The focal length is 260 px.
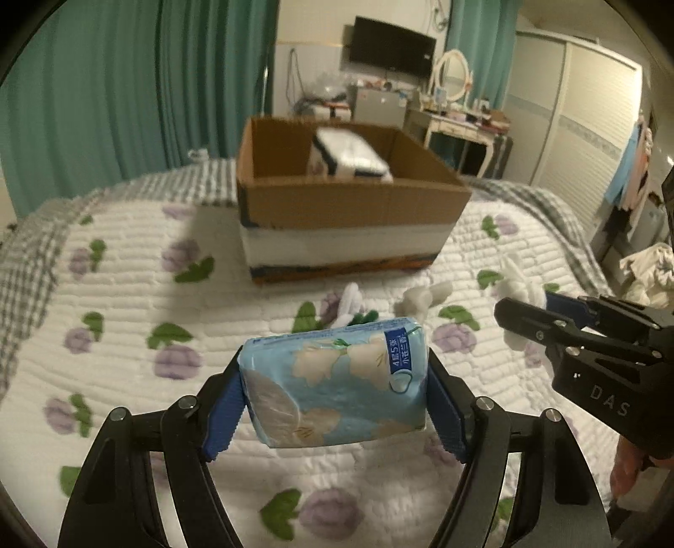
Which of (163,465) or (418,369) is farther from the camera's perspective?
(163,465)

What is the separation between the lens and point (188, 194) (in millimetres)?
340

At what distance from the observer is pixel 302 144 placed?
0.317 m

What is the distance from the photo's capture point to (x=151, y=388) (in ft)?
0.577

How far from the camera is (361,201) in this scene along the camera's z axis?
0.648 feet

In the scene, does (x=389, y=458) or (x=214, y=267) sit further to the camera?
(x=214, y=267)

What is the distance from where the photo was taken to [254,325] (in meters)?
0.231

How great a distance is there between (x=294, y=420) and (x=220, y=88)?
7.243 feet

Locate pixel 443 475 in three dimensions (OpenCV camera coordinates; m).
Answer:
(0.086, 0.152, 0.151)

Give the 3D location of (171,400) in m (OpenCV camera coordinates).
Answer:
(-0.141, 0.101, 0.174)

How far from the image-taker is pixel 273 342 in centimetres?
9.4

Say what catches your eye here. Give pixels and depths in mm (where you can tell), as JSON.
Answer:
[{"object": "light blue tissue pack", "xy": [337, 383], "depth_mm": 89}, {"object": "wall TV", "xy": [391, 50]}, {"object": "wardrobe", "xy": [581, 118]}, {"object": "open cardboard box", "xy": [349, 202], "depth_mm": 195}]

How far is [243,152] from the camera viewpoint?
0.196 meters

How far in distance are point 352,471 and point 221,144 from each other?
7.428 ft

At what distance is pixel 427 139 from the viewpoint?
1.699m

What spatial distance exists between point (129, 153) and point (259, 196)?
163.7cm

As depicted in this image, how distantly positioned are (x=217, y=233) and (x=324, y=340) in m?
0.245

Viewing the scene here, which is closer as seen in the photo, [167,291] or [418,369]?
[418,369]
